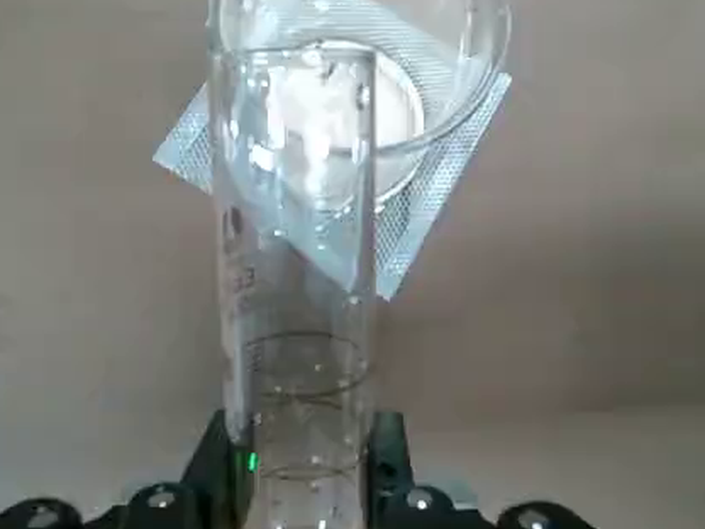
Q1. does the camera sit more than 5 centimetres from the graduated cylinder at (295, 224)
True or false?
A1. True

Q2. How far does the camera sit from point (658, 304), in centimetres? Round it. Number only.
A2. 45

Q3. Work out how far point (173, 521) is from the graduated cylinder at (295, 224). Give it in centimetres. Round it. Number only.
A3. 5

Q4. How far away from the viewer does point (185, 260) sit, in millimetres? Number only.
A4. 431

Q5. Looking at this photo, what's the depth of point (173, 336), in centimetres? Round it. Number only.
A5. 43

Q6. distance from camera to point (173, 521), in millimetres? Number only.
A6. 106

